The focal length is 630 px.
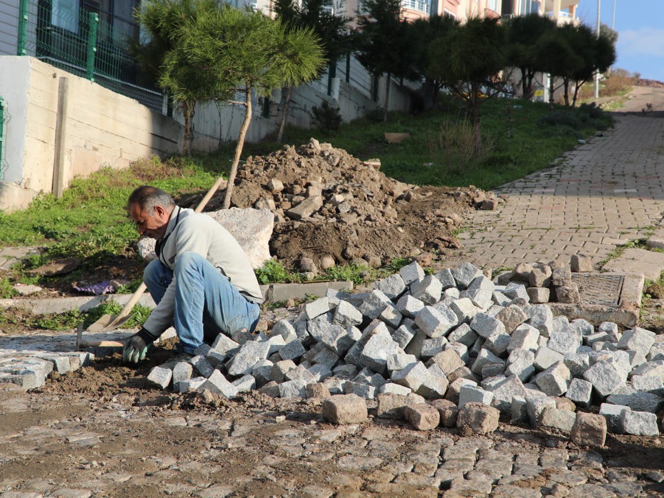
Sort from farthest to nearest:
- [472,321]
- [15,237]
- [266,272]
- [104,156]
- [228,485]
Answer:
[104,156]
[15,237]
[266,272]
[472,321]
[228,485]

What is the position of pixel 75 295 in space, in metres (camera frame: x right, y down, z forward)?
(-2.80, 0.50, 6.87)

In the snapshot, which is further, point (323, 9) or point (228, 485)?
point (323, 9)

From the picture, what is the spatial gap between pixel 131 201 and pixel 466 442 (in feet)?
8.39

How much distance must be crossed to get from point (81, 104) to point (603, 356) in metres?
9.59

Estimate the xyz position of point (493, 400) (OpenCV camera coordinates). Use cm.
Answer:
(85, 80, 335)

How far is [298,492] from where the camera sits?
2358 millimetres

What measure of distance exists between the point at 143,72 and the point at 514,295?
10.6m

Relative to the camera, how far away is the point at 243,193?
338 inches

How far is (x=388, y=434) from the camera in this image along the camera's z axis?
300 cm

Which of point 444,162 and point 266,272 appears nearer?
point 266,272

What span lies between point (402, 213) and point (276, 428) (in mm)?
6297

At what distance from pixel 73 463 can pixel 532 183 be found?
10.6 metres

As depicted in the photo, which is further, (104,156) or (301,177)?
(104,156)

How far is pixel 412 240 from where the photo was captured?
796 centimetres

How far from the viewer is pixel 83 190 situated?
10539 mm

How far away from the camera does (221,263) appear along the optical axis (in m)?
4.41

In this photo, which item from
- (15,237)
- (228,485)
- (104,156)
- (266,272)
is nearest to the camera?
(228,485)

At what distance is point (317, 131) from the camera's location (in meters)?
18.3

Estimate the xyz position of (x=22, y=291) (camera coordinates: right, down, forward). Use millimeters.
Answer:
(-3370, 464, 6850)

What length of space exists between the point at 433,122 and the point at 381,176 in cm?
1212

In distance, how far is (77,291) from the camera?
6.88m

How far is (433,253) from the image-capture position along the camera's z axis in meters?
7.56
